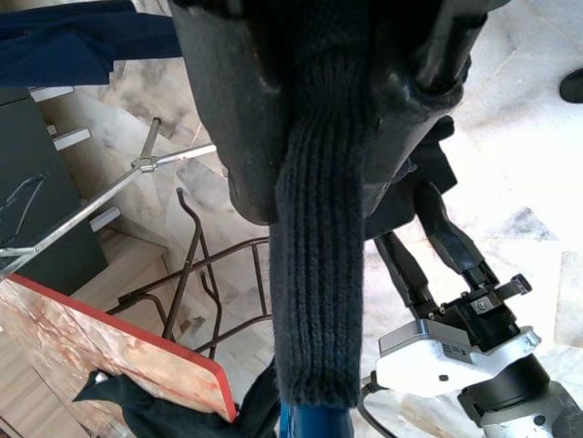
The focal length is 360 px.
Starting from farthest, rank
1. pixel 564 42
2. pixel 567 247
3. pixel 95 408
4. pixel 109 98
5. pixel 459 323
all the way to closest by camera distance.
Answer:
1. pixel 109 98
2. pixel 95 408
3. pixel 567 247
4. pixel 564 42
5. pixel 459 323

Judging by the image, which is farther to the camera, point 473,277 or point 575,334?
point 575,334

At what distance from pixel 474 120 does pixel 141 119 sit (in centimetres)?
108.5

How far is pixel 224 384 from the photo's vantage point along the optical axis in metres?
0.626

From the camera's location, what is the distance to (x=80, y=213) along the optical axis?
0.821 m

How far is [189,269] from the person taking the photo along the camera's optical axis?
1.073 meters

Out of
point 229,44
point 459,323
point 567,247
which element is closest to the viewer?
point 229,44

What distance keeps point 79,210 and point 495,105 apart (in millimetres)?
963

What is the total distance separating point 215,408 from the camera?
26.69 inches

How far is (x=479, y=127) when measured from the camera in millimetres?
827

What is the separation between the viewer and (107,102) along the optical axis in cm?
134.6

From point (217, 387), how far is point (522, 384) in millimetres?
513

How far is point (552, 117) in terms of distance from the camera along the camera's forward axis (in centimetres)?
75.5

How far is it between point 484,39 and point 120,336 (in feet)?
3.062

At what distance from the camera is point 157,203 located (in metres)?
1.523

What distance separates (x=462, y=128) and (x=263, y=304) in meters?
0.847

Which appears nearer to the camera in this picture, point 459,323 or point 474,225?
point 459,323

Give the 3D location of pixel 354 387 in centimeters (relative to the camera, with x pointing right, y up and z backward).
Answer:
(1.2, -2.9, -6.4)

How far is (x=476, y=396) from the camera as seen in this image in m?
0.242

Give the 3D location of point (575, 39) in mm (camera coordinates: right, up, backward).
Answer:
(539, 347, -676)

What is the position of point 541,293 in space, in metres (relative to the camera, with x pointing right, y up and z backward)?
(0.682, -0.187, -0.966)

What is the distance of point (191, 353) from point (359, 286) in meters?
0.628
